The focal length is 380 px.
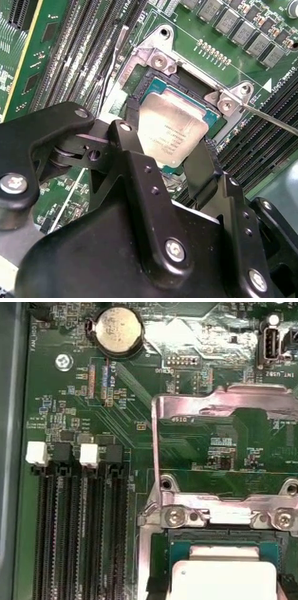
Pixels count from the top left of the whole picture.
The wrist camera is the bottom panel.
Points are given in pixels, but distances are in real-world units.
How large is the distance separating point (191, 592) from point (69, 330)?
122 millimetres

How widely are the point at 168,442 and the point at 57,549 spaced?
65 millimetres

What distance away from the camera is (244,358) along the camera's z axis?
163mm

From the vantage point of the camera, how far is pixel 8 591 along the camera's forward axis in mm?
169

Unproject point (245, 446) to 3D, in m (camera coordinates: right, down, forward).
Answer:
(0.042, -0.002, 0.162)

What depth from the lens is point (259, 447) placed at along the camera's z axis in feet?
0.529

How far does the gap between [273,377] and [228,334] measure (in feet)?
0.092

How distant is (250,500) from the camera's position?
155mm

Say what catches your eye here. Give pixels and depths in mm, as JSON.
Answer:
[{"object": "raised metal load plate", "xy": [250, 442], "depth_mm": 162}]

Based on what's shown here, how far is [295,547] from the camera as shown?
157 millimetres

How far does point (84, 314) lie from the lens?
0.170m

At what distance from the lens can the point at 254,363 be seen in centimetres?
16.2

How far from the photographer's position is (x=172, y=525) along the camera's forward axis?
158mm

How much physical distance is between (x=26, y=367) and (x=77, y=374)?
0.073ft

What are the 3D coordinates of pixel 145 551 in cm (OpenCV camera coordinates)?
(-0.1, 4.2, 16.3)
